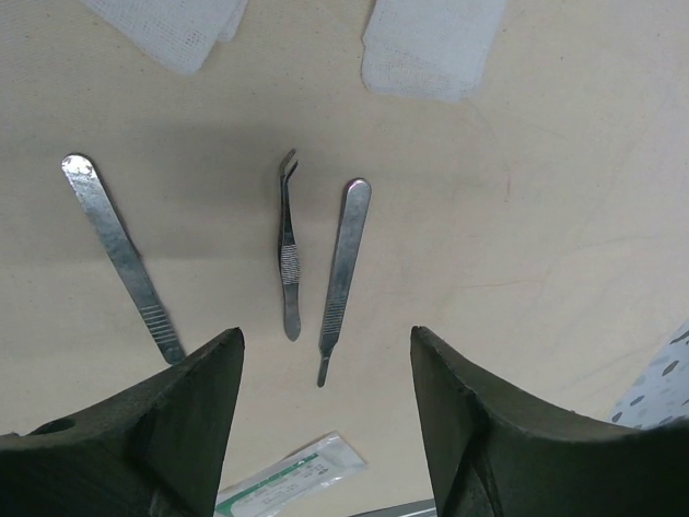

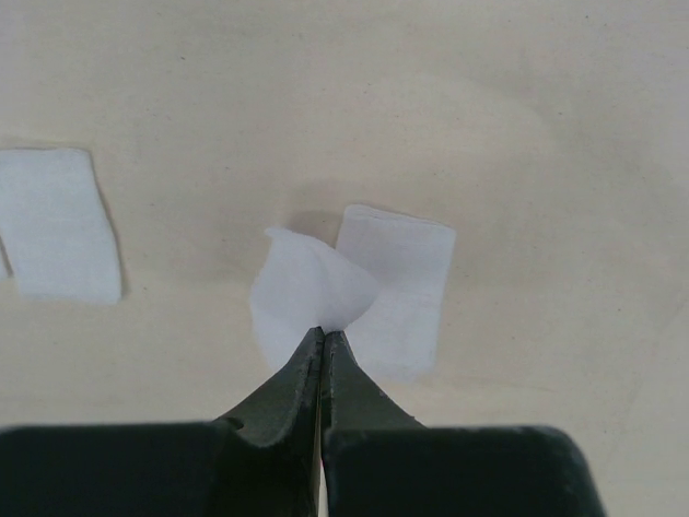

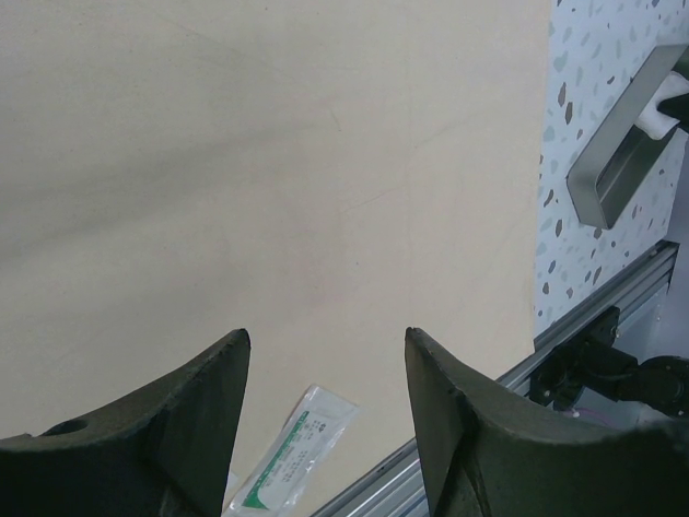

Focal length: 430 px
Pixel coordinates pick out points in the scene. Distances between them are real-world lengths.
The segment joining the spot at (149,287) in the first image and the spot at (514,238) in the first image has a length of 17.0cm.
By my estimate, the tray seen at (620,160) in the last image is 45.4cm from the camera.
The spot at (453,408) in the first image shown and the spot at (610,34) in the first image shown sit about 15.8cm from each other.
